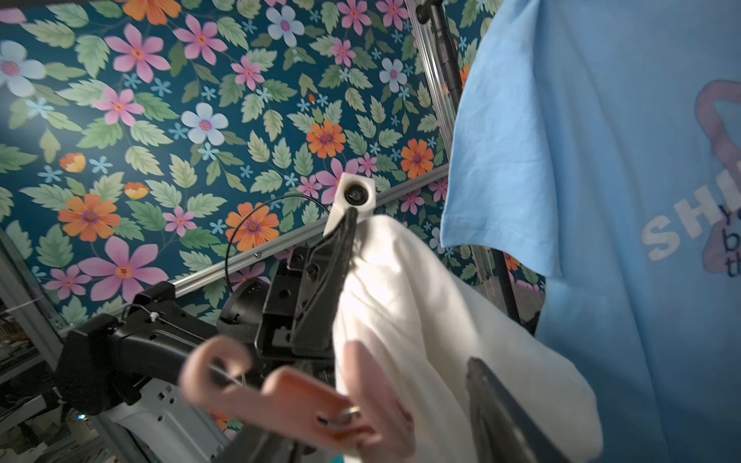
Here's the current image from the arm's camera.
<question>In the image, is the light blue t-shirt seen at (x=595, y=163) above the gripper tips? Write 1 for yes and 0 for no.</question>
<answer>1.</answer>
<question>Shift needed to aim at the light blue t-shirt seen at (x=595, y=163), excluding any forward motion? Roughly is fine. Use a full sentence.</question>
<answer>The planar move that aligns the end effector with the light blue t-shirt is 6 in right and 2 in up.</answer>
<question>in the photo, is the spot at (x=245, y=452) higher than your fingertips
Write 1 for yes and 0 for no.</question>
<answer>0.</answer>
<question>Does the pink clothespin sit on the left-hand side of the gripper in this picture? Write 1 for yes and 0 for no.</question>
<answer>1</answer>
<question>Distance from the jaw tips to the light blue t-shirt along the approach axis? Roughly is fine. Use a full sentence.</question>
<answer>The forward distance from the fingertips along the gripper's axis to the light blue t-shirt is 5 in.</answer>
